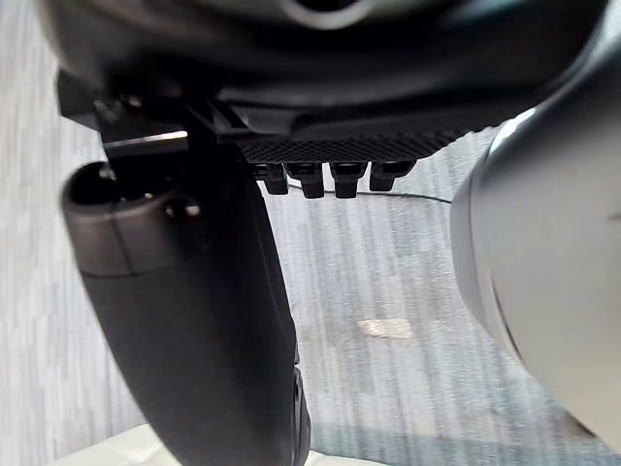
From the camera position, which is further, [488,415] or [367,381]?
[367,381]

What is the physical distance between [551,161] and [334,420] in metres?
0.72

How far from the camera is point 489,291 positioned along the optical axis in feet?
0.42

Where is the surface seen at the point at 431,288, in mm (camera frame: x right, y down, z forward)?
(230, 104, 589)

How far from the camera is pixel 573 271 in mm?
97

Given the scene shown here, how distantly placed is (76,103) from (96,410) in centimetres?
143.4

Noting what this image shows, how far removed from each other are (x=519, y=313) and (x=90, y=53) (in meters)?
0.15

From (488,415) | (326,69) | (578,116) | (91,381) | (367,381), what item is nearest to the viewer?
(326,69)

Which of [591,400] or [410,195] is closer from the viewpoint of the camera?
[591,400]

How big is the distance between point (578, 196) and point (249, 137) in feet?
0.34

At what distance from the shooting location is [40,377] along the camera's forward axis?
4.340 feet

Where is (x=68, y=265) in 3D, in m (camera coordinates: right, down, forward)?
(-1.069, 0.121, 1.243)

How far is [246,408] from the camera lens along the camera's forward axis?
2.45 inches

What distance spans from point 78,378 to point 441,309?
1382 mm

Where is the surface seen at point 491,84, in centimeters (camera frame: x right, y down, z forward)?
(2.9, -2.5, 4.8)

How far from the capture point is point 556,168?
0.316ft

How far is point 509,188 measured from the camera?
0.365 ft

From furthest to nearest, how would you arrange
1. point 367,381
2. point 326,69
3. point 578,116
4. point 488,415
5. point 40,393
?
1. point 40,393
2. point 367,381
3. point 488,415
4. point 578,116
5. point 326,69

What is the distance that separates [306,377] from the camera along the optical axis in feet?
2.32

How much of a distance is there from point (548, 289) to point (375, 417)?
2.088 ft

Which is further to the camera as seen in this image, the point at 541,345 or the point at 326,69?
the point at 541,345

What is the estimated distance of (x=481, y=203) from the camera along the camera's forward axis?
12.5 cm

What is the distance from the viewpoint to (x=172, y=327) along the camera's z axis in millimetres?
52
